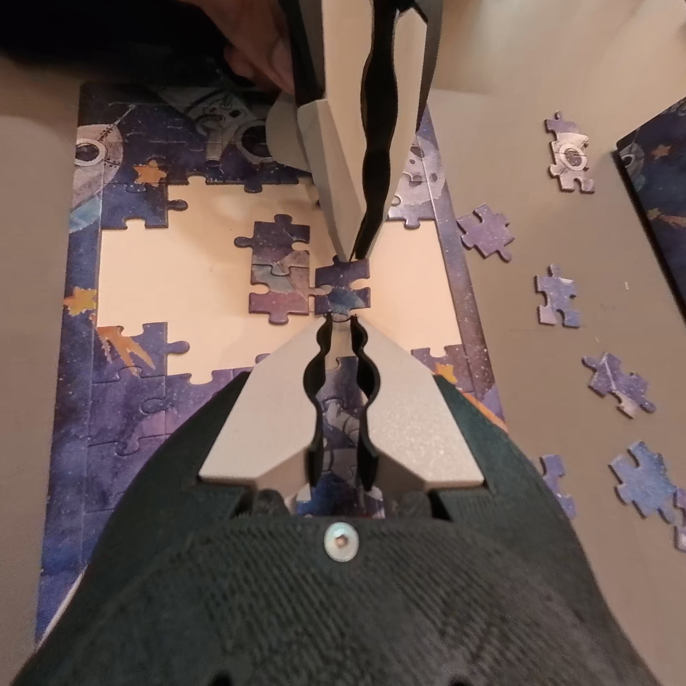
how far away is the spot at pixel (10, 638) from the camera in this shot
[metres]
0.109m

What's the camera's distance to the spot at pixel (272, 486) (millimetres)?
65mm

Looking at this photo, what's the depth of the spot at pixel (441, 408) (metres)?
0.082m

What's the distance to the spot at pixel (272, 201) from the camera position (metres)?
0.169m

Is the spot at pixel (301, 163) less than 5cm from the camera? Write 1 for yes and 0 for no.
0

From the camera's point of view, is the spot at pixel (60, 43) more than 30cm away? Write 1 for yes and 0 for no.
0

